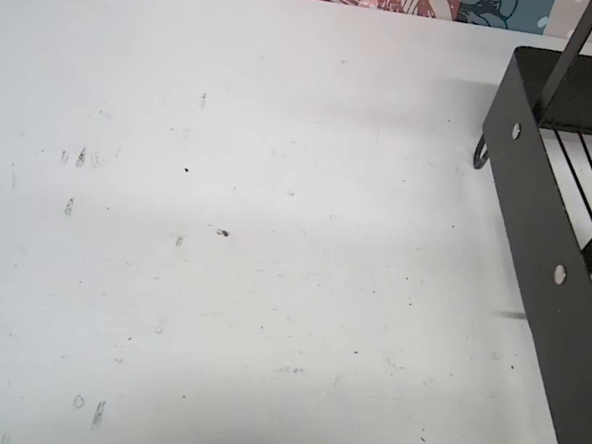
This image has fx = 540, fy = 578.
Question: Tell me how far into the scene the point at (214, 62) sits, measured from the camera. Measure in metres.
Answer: 0.404 m

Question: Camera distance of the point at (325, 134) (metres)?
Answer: 0.367 m

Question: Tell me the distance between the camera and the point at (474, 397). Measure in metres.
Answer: 0.251 m

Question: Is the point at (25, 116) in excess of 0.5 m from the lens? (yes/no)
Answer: no

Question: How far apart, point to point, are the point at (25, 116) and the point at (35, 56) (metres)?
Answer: 0.060 m

